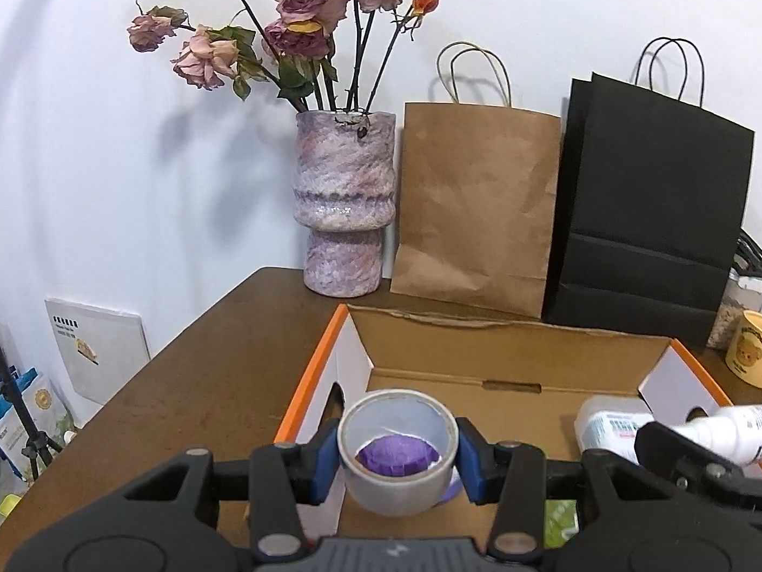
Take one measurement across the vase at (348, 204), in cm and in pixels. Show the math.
Physical span ≈ 13.0 cm
Edge pixels: (295, 203), (395, 205)
Span in the image = sqrt((395 - 295)^2 + (205 - 203)^2) = 100 px
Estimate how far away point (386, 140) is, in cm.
46.2
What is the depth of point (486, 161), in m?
0.48
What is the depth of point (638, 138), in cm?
38.7
